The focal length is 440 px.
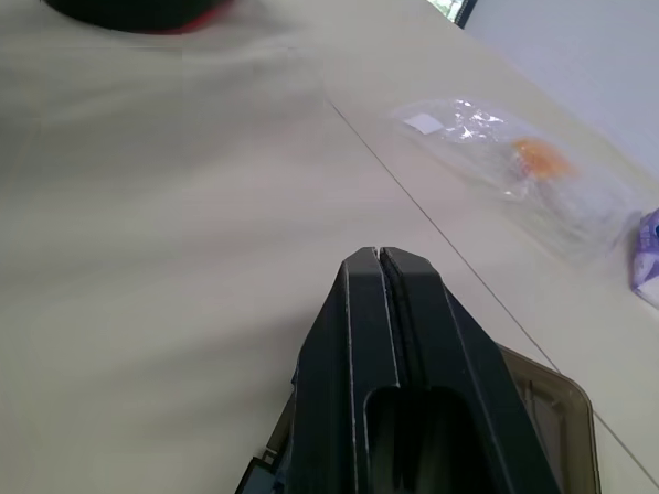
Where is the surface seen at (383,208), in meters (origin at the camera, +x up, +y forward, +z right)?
(0.031, 0.363, 0.045)

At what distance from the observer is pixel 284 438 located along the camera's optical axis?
0.201 m

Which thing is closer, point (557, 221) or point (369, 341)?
point (369, 341)

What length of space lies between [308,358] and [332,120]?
0.395 metres

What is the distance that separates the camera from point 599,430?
0.893 ft

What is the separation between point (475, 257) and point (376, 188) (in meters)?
0.100

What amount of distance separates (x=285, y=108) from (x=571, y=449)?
35.2cm

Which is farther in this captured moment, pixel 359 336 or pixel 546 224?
pixel 546 224

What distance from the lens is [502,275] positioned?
35.0 centimetres

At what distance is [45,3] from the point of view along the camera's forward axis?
420 millimetres

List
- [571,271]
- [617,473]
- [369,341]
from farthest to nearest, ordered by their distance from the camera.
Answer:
[571,271]
[617,473]
[369,341]

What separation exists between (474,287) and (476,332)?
27.7 centimetres

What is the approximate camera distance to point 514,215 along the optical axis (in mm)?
406

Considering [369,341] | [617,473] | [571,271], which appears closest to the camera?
[369,341]

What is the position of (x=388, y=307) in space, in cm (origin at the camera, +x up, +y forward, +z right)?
(-0.9, 6.9, 0.9)

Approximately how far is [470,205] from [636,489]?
0.234 metres

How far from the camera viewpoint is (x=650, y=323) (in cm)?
36.3

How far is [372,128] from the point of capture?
0.444 meters

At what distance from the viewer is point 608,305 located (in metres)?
0.362

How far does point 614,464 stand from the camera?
0.259m

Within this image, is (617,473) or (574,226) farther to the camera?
(574,226)

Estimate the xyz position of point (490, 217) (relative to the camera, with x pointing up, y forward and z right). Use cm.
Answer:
(2.6, 39.6, 14.5)
